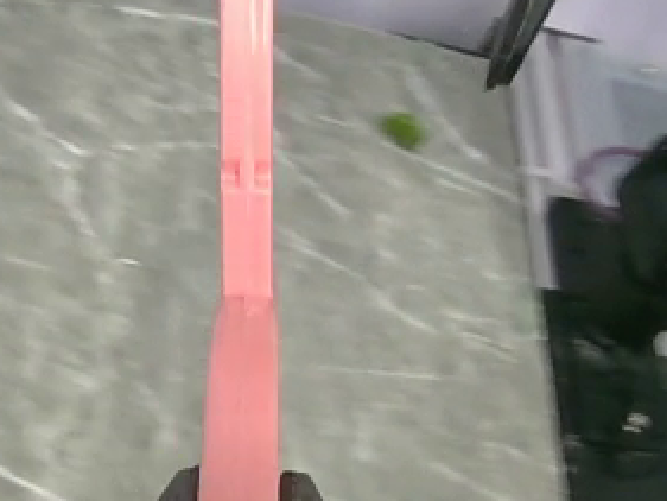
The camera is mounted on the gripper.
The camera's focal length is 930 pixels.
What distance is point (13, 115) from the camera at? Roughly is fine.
~61 cm
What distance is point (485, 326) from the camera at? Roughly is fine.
~62 cm
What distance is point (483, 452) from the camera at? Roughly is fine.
~56 cm
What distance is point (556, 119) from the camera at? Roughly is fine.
~77 cm
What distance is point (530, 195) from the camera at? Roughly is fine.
~71 cm
